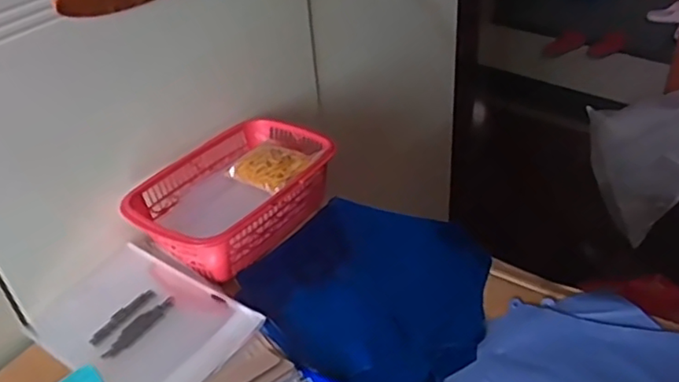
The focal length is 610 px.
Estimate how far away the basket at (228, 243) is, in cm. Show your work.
Endpoints: (164, 251), (322, 133)
True span ≈ 21.6 cm
Span in the image = sqrt((322 - 164)^2 + (251 - 133)^2) = 197 px
Distance from the camera = focal length * true span / span in the image = 610 * 21.6 / 197 = 66.9 cm
